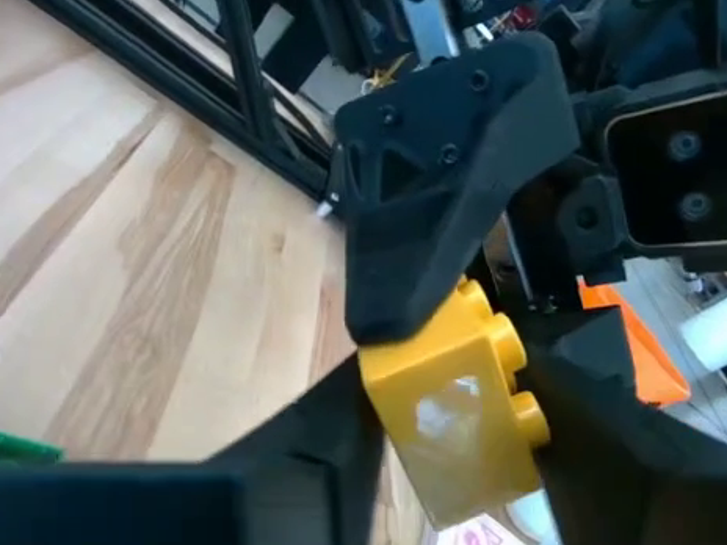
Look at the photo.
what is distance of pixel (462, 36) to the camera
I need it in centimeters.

13.1cm.

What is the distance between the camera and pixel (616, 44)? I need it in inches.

7.2in.

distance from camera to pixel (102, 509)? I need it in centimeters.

3.7cm.

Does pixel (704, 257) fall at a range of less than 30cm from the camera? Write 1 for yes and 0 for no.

1

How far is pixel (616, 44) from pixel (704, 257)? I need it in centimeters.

9.0cm.

